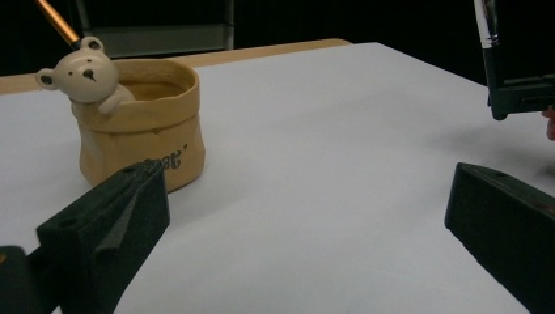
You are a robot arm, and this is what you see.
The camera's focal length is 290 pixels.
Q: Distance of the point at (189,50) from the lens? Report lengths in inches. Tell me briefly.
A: The range from the camera to the point at (189,50) is 67.1 in.
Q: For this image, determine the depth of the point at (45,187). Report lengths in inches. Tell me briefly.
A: The camera sees the point at (45,187) at a depth of 7.9 in.
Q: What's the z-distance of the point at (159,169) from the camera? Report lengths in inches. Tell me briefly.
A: The distance between the lens and the point at (159,169) is 3.2 in.
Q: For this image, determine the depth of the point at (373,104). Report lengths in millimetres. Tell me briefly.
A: The point at (373,104) sits 376 mm from the camera.
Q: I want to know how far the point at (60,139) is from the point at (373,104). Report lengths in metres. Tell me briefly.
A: A string stretched from the point at (60,139) to the point at (373,104) would measure 0.346 m.
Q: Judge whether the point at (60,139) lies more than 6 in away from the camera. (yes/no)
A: yes
